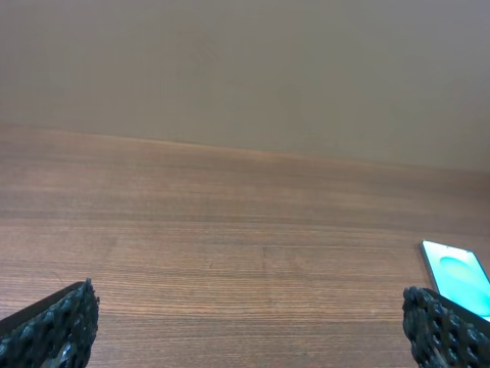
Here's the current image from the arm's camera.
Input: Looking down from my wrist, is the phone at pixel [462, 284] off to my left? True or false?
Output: false
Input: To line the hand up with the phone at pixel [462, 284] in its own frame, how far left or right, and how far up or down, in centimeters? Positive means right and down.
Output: 23.4, 19.3
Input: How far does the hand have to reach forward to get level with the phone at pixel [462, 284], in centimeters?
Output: 21.6
